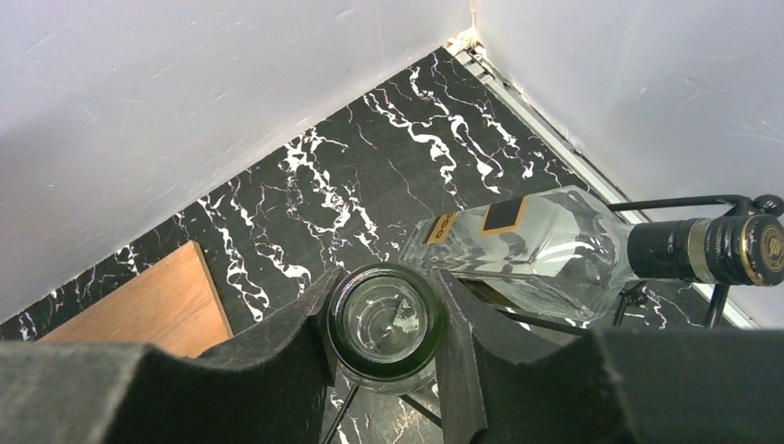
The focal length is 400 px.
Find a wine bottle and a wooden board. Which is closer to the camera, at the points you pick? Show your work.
Wine bottle: pixel (543, 244), depth ≈ 22.9 cm
Wooden board: pixel (162, 310), depth ≈ 46.0 cm
Compare the depths: 22.9 < 46.0
Closer: wine bottle
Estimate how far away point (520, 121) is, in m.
0.470
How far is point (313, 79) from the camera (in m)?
0.505
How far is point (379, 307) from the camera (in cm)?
12.0
